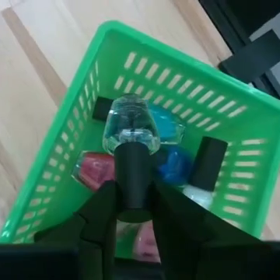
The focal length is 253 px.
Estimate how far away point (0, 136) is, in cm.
16.8
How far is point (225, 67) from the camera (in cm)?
19.2
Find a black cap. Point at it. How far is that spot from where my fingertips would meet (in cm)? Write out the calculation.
Where the fingertips would meet: pixel (135, 186), depth ≈ 11.0 cm
Black cap: pixel (208, 159), depth ≈ 15.0 cm
Ahead = object depth − fingertip depth = 15.0 − 11.0 = 4.0 cm
Right of the fingertips ≈ 4.8 cm
Down from the fingertips ≈ -0.9 cm
Straight-line distance = √(ahead² + right² + down²) = √(4.0² + 4.8² + (-0.9)²) = 6.3 cm
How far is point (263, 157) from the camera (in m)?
0.14
